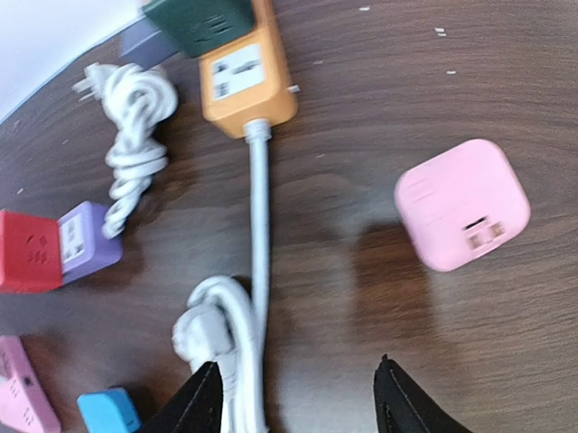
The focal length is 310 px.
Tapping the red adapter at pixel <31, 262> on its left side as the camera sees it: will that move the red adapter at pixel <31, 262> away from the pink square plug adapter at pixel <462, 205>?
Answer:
no
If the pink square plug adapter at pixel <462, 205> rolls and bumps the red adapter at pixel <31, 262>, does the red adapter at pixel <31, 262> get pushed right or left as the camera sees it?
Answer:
left
